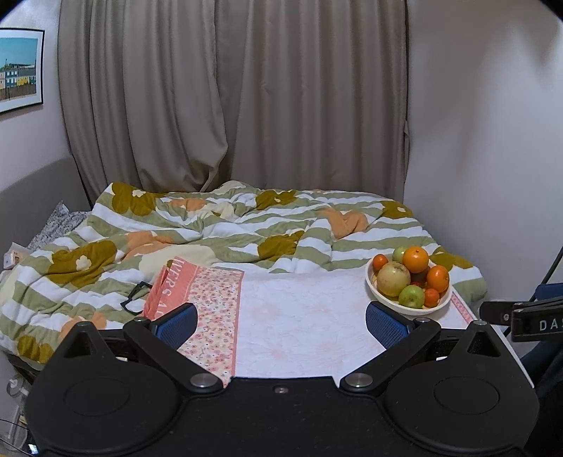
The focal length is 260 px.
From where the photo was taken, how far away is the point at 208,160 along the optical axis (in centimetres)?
136.2

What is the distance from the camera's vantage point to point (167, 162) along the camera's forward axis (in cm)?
135.9

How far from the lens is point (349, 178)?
1.629m

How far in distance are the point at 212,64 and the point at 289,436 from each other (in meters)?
1.503

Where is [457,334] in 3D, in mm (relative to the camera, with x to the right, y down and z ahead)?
(69, 35, 82)

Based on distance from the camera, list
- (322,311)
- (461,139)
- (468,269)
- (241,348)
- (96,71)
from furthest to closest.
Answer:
1. (96,71)
2. (461,139)
3. (468,269)
4. (322,311)
5. (241,348)

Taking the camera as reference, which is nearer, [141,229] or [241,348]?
[241,348]

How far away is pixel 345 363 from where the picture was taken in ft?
1.236

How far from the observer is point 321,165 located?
5.122 ft

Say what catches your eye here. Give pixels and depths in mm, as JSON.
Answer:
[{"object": "cream bowl", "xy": [410, 309], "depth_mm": 425}, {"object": "rumpled green-striped flowered duvet", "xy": [210, 231], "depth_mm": 1085}, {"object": "pink floral cloth", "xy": [299, 316], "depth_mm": 469}]

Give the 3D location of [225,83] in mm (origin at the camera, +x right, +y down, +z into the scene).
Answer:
(-319, -907, 1247)

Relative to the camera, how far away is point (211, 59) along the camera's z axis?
1.097 metres

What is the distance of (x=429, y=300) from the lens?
45.6cm

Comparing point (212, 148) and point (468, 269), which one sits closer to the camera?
point (468, 269)

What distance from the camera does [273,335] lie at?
0.432 metres

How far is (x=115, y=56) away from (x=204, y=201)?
1.089m

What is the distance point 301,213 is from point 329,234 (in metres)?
0.258

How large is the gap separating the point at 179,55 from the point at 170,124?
0.407 meters
